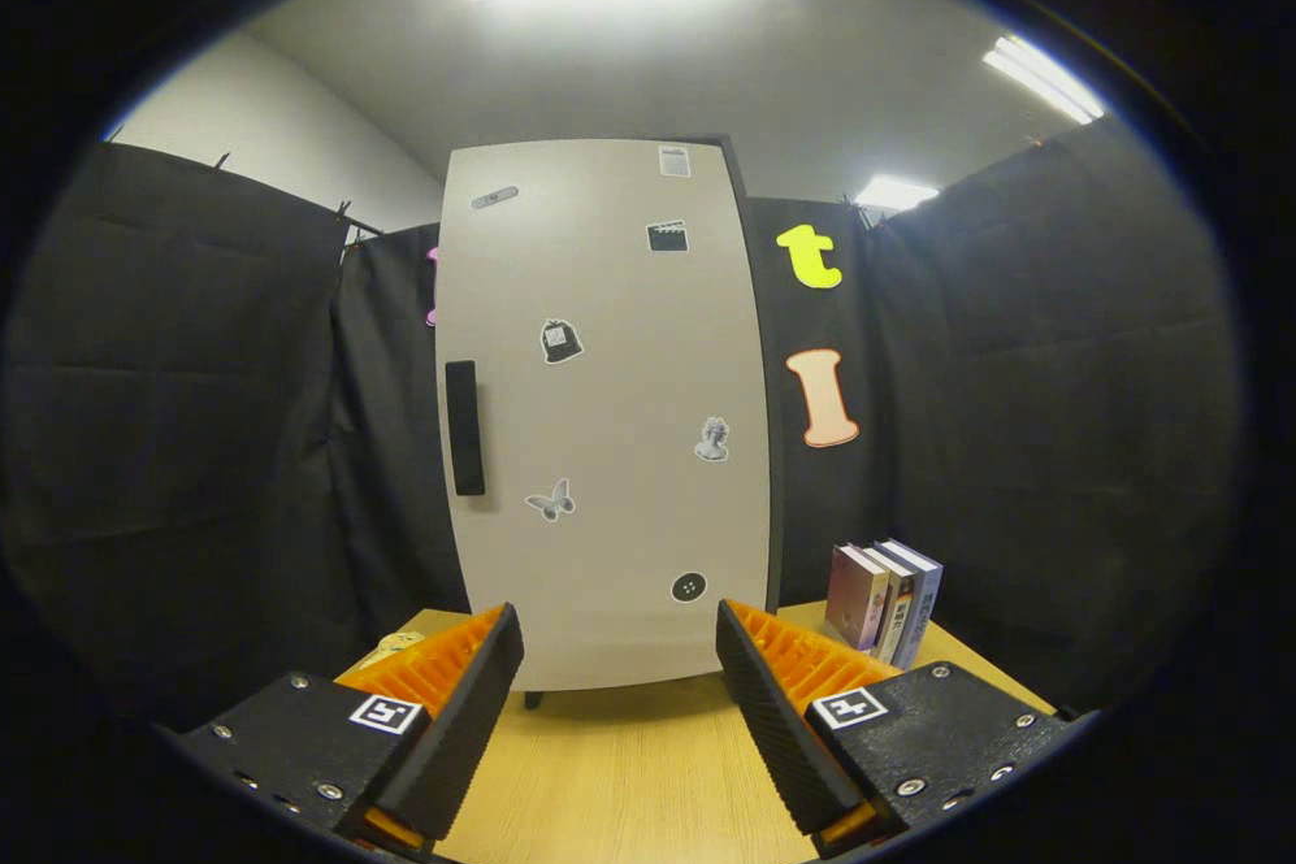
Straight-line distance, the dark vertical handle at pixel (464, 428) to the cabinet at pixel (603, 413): 14.3 cm.
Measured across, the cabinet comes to 34.0 cm.
